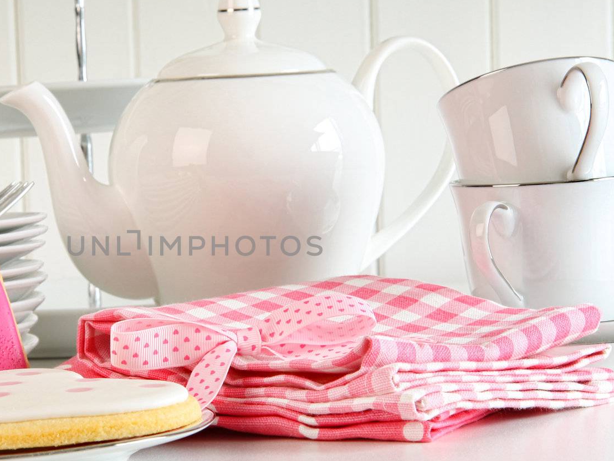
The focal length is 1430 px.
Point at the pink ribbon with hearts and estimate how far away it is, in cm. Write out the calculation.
Pixel: (235, 338)
Edges: (112, 356), (373, 317)
Size in the image = sqrt((373 - 112)^2 + (356 - 317)^2) = 264 px
True size ≈ 10.5 cm
Distance = focal length * true size / size in the image = 1430 * 10.5 / 264 = 56.9 cm
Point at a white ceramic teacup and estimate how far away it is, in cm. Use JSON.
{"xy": [538, 123], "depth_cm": 67.3}
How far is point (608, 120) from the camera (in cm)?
67.2
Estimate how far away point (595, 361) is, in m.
0.610
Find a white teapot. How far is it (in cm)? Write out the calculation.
Pixel: (232, 167)
Edges: (55, 206), (455, 82)
Size in the image = sqrt((455 - 55)^2 + (206 - 82)^2) = 419 px
True size ≈ 21.3 cm
Distance = focal length * true size / size in the image = 1430 * 21.3 / 419 = 72.7 cm
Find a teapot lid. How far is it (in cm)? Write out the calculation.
Pixel: (240, 45)
Edges: (157, 75), (321, 61)
Size in the image = sqrt((321 - 157)^2 + (75 - 61)^2) = 165 px
True size ≈ 8.6 cm
Distance = focal length * true size / size in the image = 1430 * 8.6 / 165 = 74.5 cm
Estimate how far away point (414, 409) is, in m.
0.533
